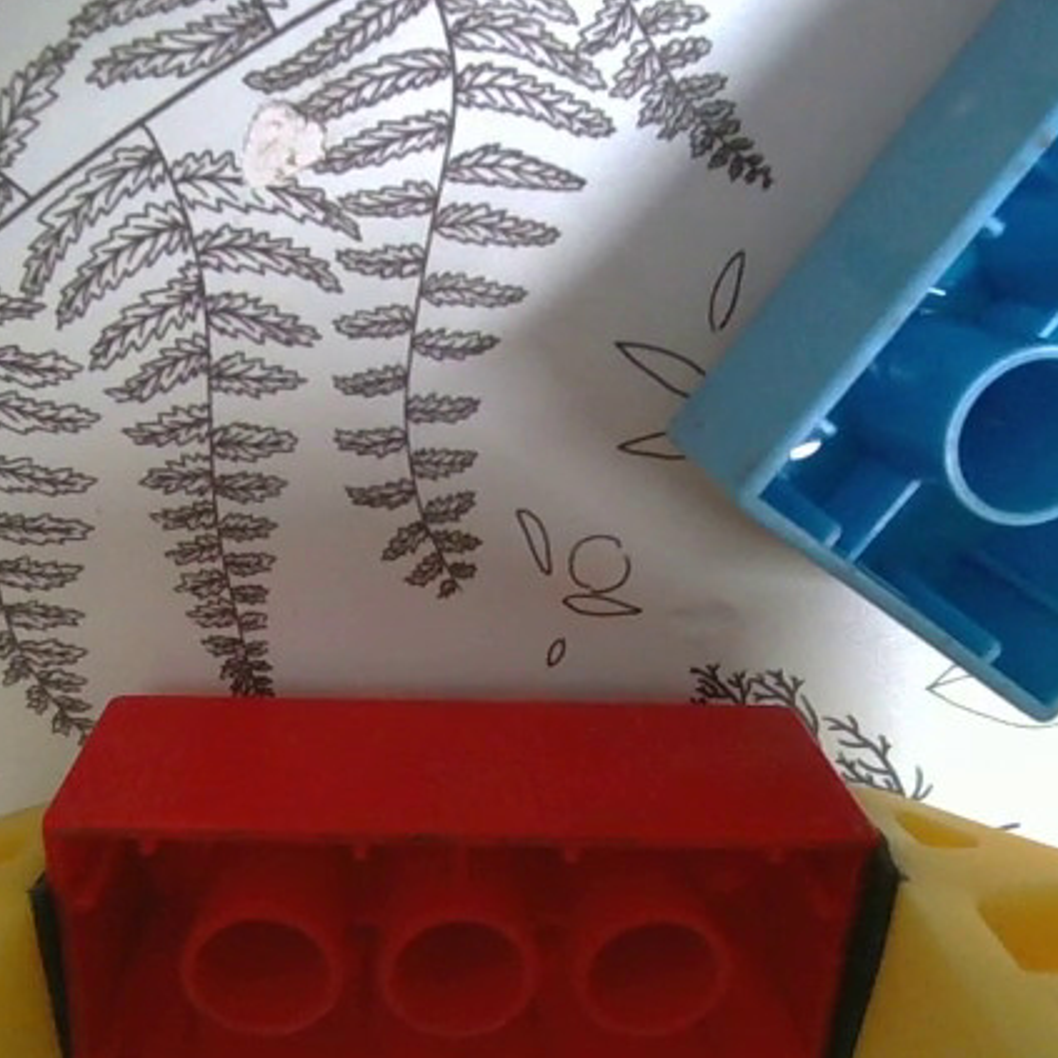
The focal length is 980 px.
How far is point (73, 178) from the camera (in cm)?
8.1
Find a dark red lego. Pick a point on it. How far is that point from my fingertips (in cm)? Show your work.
Where the fingertips would meet: at (452, 845), depth ~ 9.4 cm
Dark red lego: at (333, 894), depth ~ 7.4 cm
Forward = object depth - fingertip depth = 7.4 - 9.4 = -2.0 cm
Right of the fingertips ~ -0.9 cm
Down from the fingertips ~ -0.3 cm
Straight-line distance = sqrt(forward**2 + right**2 + down**2) = sqrt((-2.0)**2 + (-0.9)**2 + (-0.3)**2) = 2.2 cm
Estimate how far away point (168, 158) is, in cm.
8.0
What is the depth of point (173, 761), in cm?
7.9
